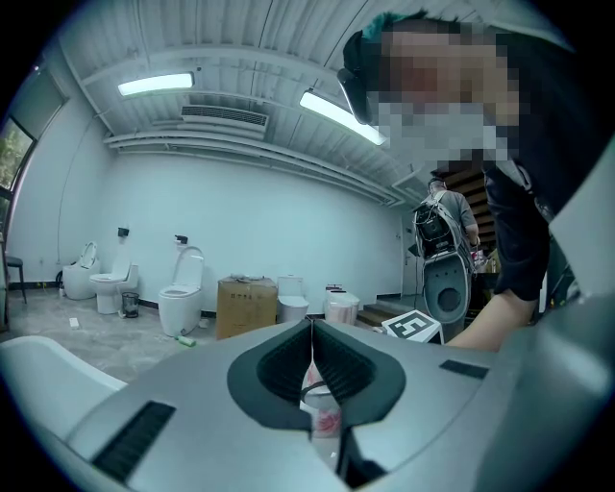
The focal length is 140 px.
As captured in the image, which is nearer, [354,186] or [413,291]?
[354,186]

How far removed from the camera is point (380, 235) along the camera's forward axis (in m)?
3.38

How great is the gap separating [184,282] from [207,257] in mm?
535

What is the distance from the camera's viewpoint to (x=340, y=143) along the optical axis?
2.34m

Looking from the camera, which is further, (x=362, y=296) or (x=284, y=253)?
(x=362, y=296)

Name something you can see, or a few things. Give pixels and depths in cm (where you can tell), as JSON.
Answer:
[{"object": "bottle", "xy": [324, 415]}, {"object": "cardboard box", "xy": [245, 306], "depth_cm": 141.3}]

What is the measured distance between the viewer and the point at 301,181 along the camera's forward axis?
2793 millimetres

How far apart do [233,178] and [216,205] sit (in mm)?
592

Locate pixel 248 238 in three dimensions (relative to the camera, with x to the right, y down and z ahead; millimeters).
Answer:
(-978, -113, 2315)

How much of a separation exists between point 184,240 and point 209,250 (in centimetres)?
43.9

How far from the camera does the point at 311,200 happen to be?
9.233 feet

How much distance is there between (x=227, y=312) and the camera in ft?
4.44

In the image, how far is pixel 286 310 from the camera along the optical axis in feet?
5.94

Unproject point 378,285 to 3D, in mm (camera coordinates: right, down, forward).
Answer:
(1684, 960, 3176)

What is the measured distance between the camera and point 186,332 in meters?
1.25

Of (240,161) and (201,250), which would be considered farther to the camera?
(240,161)

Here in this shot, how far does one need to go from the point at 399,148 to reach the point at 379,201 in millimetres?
1440

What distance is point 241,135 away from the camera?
186.7 cm
